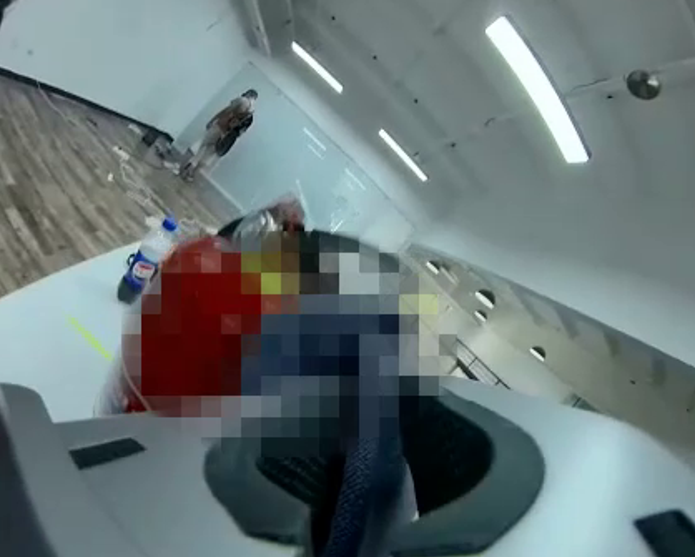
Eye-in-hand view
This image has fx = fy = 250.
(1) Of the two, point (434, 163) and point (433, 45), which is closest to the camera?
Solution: point (433, 45)
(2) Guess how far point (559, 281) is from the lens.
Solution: 2.16 m
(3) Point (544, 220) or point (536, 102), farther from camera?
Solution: point (544, 220)
